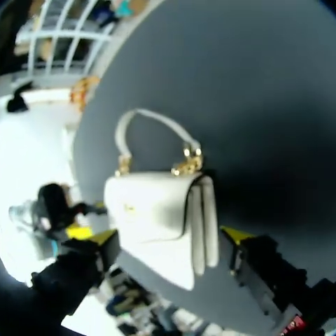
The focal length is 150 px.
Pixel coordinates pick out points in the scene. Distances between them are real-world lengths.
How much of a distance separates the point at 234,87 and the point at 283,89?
2.00 inches

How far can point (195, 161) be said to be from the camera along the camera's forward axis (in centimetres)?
15.9

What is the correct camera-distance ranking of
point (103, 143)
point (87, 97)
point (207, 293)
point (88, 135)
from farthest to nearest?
1. point (87, 97)
2. point (88, 135)
3. point (103, 143)
4. point (207, 293)

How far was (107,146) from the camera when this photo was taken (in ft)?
1.177

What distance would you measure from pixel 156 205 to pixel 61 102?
129.26 inches

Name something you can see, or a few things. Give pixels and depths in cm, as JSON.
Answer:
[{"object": "bag", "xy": [158, 206], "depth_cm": 14.8}]

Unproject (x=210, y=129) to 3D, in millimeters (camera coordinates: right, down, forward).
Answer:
(46, -43, 155)

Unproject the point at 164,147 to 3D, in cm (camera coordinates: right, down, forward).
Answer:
(-0.4, -2.9, 20.9)

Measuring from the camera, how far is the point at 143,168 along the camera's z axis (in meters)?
0.256

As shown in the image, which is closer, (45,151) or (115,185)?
(115,185)

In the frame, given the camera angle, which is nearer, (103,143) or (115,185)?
(115,185)

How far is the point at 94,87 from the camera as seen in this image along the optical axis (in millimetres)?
2318

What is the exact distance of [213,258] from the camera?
15.7 cm

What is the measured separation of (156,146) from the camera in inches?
8.80

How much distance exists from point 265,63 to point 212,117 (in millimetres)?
86

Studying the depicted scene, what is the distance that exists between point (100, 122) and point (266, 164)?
1.342 ft

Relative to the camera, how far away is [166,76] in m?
0.186

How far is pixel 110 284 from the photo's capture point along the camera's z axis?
207.7 cm
